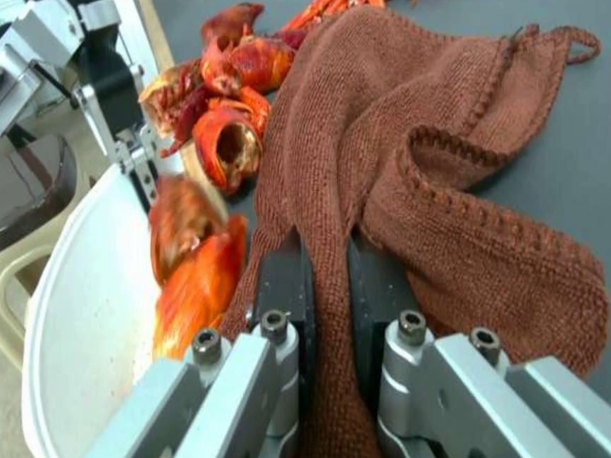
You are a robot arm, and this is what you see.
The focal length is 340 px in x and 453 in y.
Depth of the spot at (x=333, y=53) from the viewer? 15.2 cm
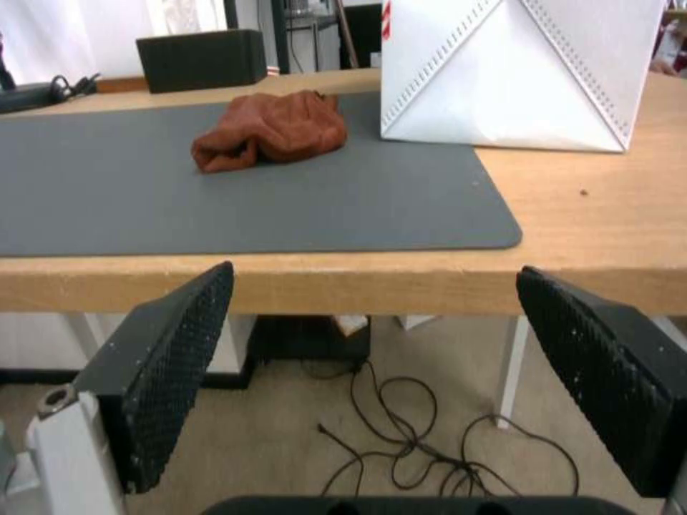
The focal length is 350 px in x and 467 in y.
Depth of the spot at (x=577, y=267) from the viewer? 16.8 cm
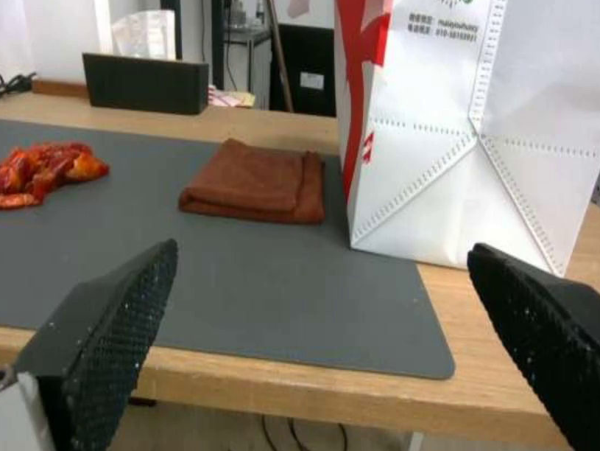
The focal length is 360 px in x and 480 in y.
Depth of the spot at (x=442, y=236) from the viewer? 35.1 cm
